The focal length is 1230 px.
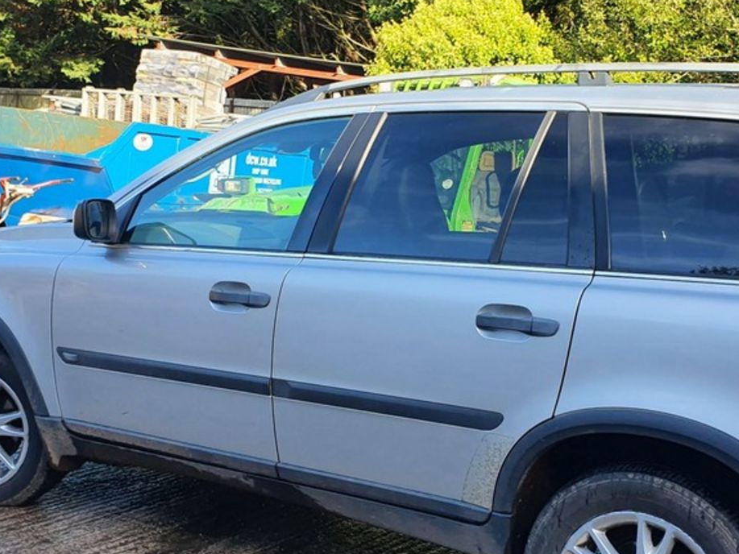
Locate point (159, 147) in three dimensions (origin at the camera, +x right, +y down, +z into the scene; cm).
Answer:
(-220, -134, 1298)

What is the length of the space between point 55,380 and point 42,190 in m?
8.67

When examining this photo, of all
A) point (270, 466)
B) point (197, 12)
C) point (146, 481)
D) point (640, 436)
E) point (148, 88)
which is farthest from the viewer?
point (197, 12)

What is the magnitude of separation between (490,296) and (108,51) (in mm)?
31744

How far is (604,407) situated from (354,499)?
1.03m

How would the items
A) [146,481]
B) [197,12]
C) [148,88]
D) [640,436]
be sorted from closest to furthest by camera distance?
1. [640,436]
2. [146,481]
3. [148,88]
4. [197,12]

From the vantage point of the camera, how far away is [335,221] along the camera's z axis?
164 inches

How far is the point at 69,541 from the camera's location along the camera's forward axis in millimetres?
4870

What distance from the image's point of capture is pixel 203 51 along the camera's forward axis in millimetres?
25333

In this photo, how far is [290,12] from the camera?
28315 mm

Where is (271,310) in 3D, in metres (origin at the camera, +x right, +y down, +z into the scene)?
(-0.33, 0.11, 4.14)

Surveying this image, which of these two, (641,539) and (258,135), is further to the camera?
(258,135)

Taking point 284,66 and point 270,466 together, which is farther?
point 284,66

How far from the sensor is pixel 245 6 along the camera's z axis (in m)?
28.5

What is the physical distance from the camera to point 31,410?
492cm

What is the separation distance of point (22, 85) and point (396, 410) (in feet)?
113

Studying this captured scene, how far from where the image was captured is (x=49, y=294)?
481 cm

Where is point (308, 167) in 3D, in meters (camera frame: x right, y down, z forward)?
(-0.22, -0.39, 4.38)

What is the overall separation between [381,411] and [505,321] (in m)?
0.54

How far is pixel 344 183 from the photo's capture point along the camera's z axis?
420cm

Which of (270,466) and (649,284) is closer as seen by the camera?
(649,284)

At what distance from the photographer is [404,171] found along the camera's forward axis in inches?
161

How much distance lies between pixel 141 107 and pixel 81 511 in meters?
15.2
